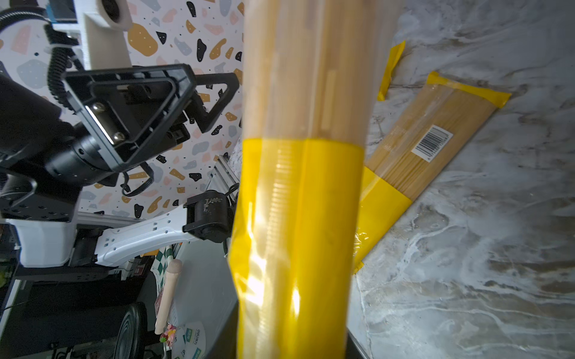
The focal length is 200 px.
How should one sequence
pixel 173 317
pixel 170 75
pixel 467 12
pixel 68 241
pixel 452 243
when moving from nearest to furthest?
pixel 170 75, pixel 452 243, pixel 467 12, pixel 68 241, pixel 173 317

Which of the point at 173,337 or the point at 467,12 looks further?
the point at 173,337

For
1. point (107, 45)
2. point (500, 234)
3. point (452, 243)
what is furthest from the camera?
point (452, 243)

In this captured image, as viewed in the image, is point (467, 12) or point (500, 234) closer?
point (500, 234)

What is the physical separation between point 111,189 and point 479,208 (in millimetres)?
808

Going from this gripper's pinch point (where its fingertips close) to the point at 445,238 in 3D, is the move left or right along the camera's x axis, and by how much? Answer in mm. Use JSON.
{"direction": "right", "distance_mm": 190}

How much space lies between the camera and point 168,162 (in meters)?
0.640

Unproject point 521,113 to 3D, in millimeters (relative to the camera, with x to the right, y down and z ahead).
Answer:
(255, -64, 215)

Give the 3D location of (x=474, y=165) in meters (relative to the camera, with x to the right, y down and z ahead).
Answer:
(0.220, -0.012, 0.232)

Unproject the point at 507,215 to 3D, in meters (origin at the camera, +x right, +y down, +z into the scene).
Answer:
(0.228, 0.036, 0.205)

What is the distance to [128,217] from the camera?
649 millimetres

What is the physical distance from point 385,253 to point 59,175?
1.287 ft

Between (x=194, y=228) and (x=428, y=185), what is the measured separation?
1.227 feet

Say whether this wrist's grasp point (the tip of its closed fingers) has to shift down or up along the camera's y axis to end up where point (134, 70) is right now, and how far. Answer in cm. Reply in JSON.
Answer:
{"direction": "up", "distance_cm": 11.8}

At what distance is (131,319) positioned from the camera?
1.000m

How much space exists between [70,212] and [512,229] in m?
0.482

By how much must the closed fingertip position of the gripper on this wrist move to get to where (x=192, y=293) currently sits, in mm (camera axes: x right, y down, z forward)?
(-273, 279, 519)

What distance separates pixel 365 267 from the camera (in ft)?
0.945

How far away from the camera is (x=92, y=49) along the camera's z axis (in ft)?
0.557

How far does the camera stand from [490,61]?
0.245 metres

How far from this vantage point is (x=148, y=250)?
1.326 feet

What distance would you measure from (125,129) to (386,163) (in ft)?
0.945

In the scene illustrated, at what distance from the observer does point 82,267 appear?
0.378 metres

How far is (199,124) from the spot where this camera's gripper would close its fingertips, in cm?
22.2

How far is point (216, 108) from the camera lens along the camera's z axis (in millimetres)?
244

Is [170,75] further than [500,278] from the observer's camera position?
No

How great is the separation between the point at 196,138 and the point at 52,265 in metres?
0.417
